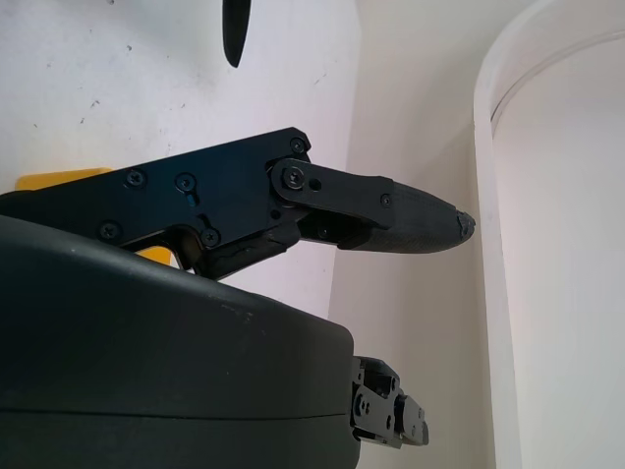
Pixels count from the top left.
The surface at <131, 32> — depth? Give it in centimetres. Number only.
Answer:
24.1
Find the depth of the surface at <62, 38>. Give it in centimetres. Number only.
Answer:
19.8
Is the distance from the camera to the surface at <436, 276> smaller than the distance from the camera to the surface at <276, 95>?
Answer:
no
